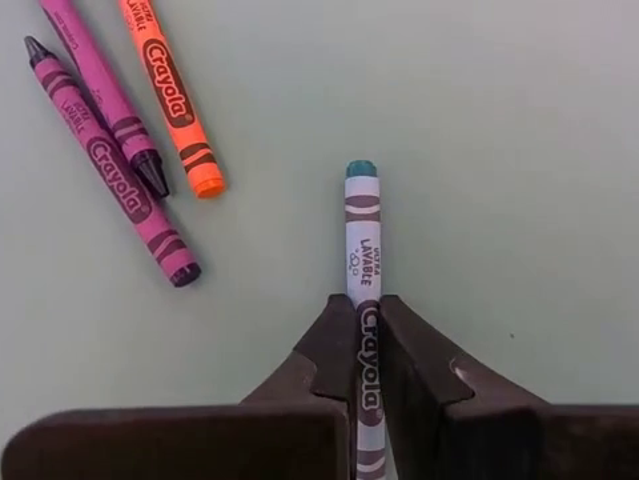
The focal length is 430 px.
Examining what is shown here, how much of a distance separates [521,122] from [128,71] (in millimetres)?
99

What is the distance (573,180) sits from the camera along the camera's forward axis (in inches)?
3.79

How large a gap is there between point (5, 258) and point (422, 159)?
0.356ft

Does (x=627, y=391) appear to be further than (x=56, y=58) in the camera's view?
No

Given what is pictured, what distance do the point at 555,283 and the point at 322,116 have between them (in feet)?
0.217

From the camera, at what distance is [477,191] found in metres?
0.099

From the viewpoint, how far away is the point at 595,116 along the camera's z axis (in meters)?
0.097

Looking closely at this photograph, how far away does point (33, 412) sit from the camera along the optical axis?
0.108 meters

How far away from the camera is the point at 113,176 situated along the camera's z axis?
0.106 meters

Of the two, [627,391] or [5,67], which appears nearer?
[627,391]

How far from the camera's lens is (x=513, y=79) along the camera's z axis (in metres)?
0.100

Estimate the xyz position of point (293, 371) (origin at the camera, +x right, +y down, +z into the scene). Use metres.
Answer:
(-0.004, 0.021, 0.068)

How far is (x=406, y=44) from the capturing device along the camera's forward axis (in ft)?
0.339

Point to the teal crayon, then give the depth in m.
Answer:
(362, 254), 0.098 m

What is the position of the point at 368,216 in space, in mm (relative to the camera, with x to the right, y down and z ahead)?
(11, -5, 99)

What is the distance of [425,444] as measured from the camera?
0.208 feet

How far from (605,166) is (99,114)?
0.407ft
